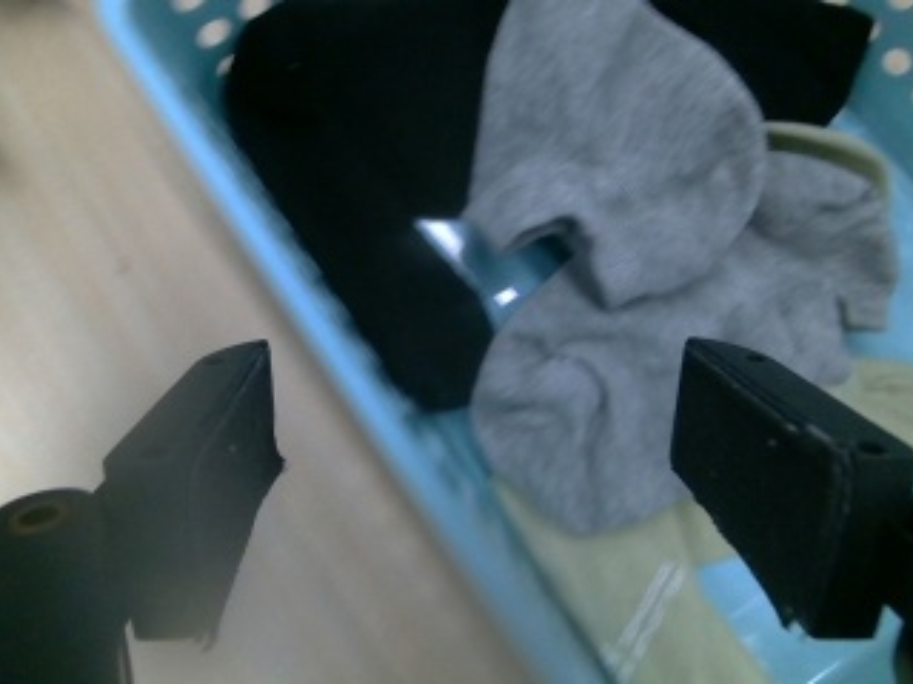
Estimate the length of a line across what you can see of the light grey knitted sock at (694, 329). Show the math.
Actual size ≈ 14.3 cm
Edges: (497, 475), (878, 193)
Size in the image = √((878 - 497)² + (475 - 193)²) = 474 px
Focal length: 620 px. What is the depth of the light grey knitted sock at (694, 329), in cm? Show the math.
Depth = focal length · actual size / size in the image = 620 · 14.3 / 474 = 18.7 cm
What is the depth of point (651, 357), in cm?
19.4
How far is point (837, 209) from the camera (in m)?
0.186
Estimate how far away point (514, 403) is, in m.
0.197
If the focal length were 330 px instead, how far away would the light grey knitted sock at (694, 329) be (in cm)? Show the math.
Depth = focal length · actual size / size in the image = 330 · 14.3 / 474 = 10.0 cm
